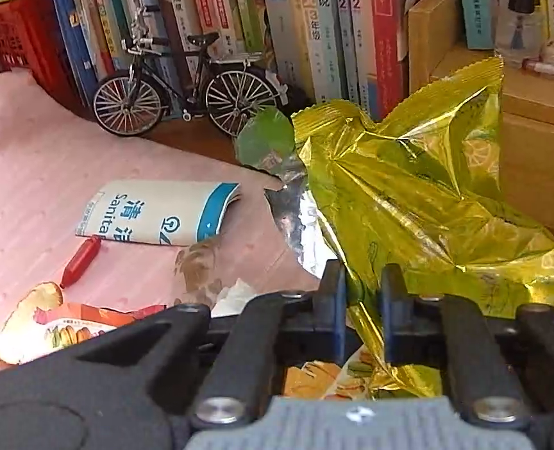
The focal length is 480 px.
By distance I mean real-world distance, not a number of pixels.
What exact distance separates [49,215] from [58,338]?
0.154 m

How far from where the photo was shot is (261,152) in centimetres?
34.5

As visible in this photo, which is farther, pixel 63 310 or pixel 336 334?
pixel 63 310

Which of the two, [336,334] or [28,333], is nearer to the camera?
[336,334]

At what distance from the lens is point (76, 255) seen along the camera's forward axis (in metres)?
0.310

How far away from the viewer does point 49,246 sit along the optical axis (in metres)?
0.334

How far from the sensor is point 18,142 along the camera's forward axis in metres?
0.443

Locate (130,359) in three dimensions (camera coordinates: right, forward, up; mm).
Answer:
(-27, 82, -25)

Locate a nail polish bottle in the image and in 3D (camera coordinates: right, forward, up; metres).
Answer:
(520, 12), at (0.134, 0.222, 0.117)

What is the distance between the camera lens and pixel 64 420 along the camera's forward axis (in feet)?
0.190

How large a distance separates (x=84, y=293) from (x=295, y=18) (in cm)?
24.6

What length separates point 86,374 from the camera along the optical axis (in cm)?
6.9

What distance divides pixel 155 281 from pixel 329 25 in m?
0.201

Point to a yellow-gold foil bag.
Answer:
[419, 191]

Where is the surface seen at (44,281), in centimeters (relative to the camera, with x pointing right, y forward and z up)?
(-16.5, 30.8, -4.4)

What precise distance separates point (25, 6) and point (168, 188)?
0.832 ft

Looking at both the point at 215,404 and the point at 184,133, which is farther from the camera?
the point at 184,133

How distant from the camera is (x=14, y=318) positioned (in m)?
0.273

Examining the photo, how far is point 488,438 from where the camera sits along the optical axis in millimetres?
52
